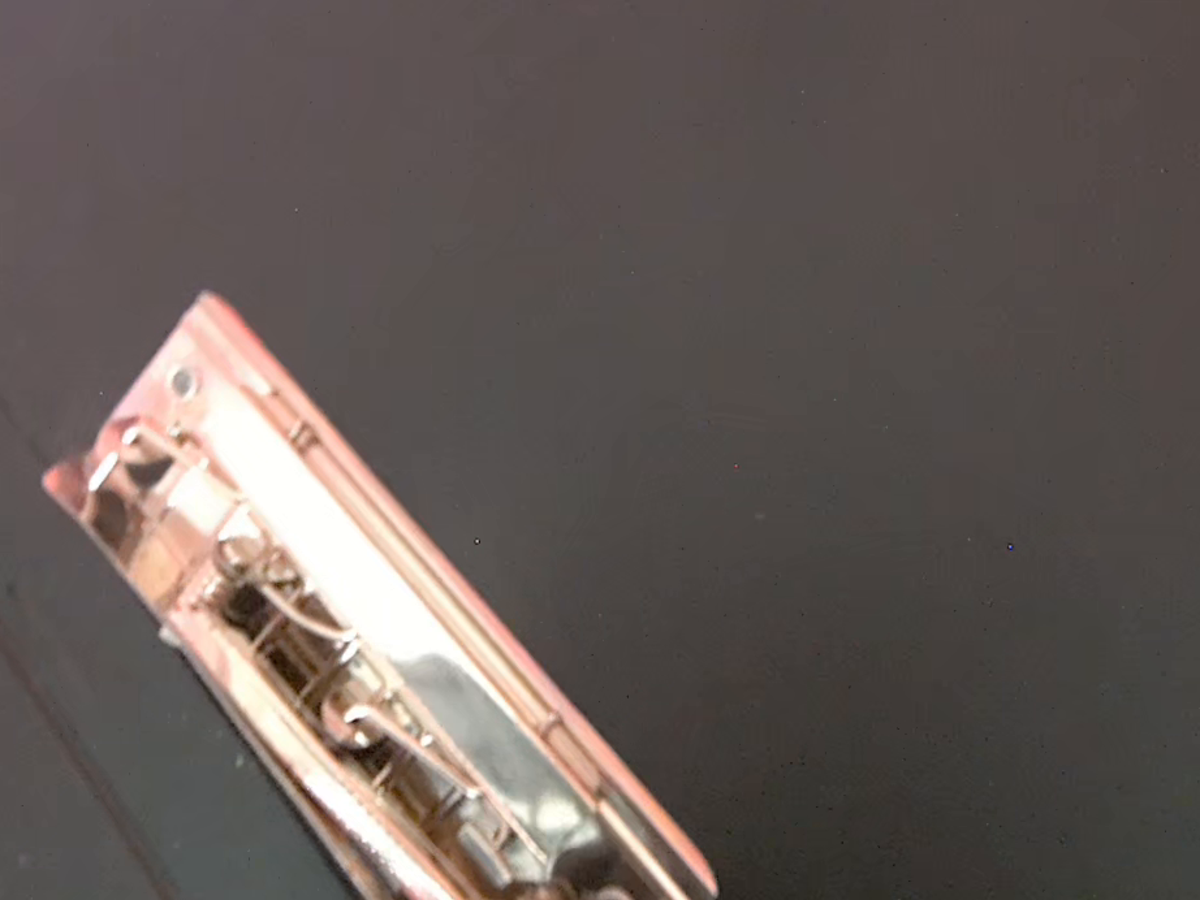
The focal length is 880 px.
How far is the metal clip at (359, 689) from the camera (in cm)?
10.8
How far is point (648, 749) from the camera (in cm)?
10.0
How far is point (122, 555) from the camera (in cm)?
11.9
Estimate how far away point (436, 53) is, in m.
0.121
